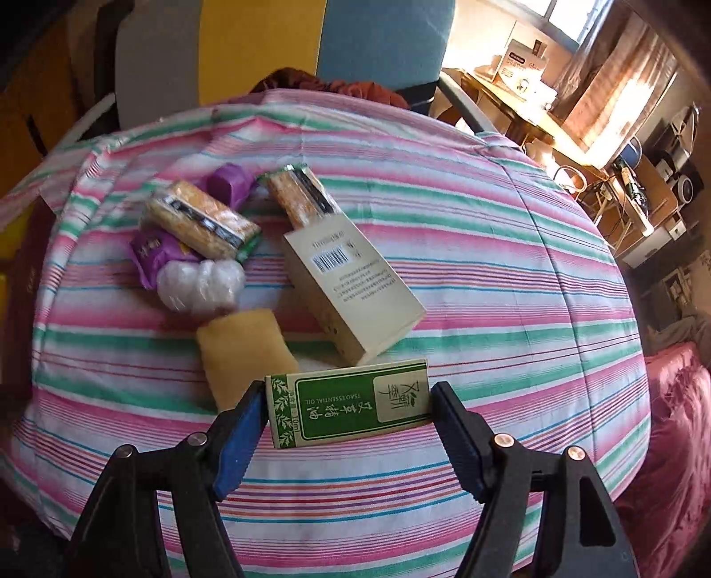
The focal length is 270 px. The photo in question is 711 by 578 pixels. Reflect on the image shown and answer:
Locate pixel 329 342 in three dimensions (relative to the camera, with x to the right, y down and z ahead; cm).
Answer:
(-1.5, 2.4, 20.7)

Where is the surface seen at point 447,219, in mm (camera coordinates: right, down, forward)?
(111, -103, 284)

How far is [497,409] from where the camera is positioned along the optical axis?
0.20 metres

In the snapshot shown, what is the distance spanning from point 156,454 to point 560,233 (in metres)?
0.51

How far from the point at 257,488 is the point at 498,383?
0.700 feet

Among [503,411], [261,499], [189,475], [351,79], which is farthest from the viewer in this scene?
[351,79]

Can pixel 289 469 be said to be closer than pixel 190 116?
Yes

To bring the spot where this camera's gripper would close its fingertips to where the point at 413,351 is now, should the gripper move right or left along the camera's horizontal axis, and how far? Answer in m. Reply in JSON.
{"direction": "right", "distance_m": 0.050}

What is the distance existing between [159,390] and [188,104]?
3.078 feet

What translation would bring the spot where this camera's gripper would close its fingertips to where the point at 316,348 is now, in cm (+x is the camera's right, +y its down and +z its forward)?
(-2.6, -0.8, 7.5)

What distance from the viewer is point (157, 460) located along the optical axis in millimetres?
61

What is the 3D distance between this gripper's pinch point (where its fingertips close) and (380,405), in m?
0.03

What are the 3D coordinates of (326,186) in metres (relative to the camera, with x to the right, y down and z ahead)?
(-0.025, -0.135, 0.275)

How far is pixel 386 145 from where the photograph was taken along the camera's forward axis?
0.33 meters

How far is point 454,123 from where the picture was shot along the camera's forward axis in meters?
0.93

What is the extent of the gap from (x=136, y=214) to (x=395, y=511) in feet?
1.24

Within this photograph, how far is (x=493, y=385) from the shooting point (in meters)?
0.21

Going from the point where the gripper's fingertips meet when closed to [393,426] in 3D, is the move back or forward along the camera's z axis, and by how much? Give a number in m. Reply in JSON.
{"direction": "back", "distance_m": 0.026}

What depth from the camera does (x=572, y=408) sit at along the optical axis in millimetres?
212

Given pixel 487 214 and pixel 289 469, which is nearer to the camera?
pixel 289 469

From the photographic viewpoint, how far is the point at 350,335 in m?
0.16

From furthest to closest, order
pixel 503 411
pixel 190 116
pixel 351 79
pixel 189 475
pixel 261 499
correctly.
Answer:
pixel 351 79 > pixel 190 116 > pixel 503 411 > pixel 261 499 > pixel 189 475

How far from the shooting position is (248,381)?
0.15m

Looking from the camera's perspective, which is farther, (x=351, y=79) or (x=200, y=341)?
(x=351, y=79)

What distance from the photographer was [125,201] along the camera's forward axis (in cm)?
22.1

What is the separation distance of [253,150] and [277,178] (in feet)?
0.33
